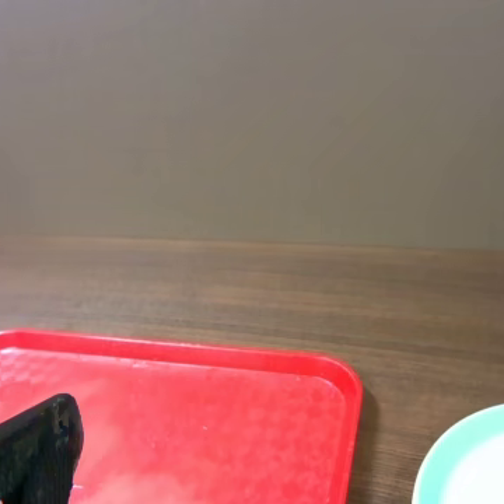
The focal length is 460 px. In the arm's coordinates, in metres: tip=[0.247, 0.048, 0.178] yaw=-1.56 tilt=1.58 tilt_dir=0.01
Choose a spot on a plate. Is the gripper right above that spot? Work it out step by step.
Plate: at (469, 473)
Going straight down, the gripper lands: below the image
Offset right in the image ≈ 0.093 m
Offset up in the image ≈ 0.133 m
Image right, in the arm's axes = (cos(yaw), sin(yaw)) = (cos(-1.56), sin(-1.56)) = (0.011, -1.000)
Image up, in the arm's axes = (-sin(yaw), cos(yaw)) = (1.000, 0.011)
Move = offset right × image right + offset up × image up = 0.093 × (0.011, -1.000) + 0.133 × (1.000, 0.011) = (0.134, -0.092) m
Goal = tip + move = (0.247, 0.048) + (0.134, -0.092) = (0.381, -0.044) m
Distance to move = √(0.134² + (-0.092)²) = 0.163 m
Lined up (within 0.02 m)? 0.163 ≥ 0.02, so no
